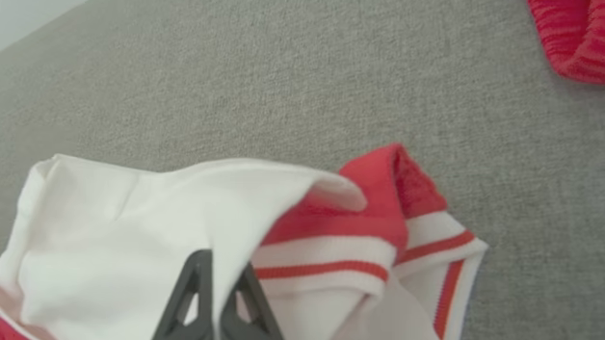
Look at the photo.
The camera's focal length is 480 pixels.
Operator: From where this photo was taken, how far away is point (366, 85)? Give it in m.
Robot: Roughly 0.200 m.
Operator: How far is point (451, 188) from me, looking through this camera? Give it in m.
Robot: Maybe 0.165 m.
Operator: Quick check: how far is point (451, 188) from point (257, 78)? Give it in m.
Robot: 0.107 m or so.
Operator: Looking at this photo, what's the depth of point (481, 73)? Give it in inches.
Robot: The depth is 7.2 in.
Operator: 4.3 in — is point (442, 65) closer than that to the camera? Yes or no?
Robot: No
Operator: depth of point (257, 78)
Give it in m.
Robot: 0.231 m or so.
